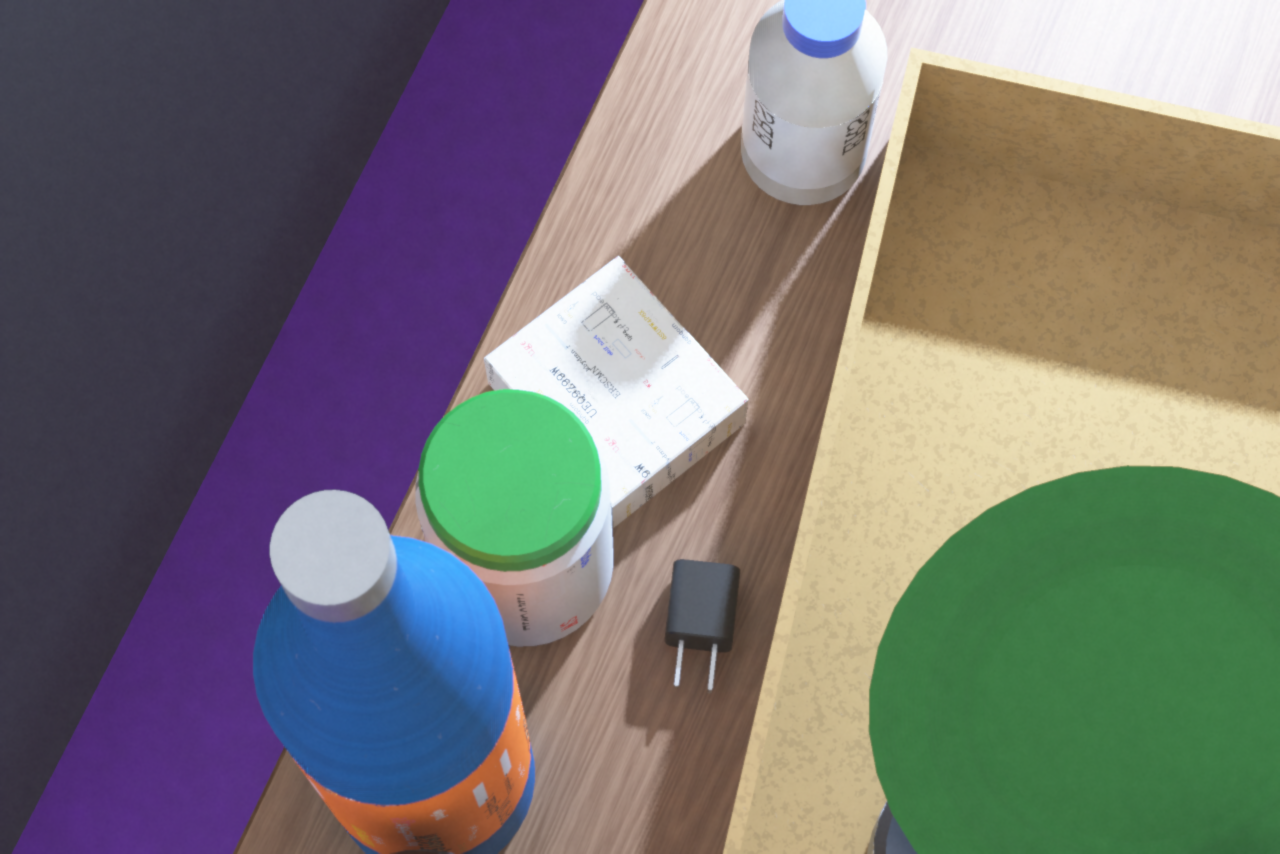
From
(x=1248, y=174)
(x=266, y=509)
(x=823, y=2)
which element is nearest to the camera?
(x=823, y=2)

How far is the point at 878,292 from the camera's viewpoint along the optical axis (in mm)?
914

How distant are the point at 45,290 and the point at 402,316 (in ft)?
1.565

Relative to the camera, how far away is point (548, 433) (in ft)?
2.551

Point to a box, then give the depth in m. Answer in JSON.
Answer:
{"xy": [625, 382], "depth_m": 0.873}

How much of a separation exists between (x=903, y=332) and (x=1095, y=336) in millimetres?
77

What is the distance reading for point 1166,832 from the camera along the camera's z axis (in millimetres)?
786

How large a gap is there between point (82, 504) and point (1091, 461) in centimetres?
79.5

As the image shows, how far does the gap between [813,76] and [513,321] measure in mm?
161

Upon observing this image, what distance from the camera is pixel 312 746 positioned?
657mm

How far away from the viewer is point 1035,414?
0.896 meters

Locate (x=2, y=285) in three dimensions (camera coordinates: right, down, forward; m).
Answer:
(-0.346, -0.077, 1.230)

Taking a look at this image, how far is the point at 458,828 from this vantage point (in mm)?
758

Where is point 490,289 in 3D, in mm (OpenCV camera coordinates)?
(-115, -106, 1745)

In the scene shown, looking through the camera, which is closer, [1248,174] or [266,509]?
[1248,174]

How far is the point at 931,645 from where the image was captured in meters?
0.768

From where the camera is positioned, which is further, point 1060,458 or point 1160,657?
point 1060,458

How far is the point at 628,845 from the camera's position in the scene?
2.763 ft
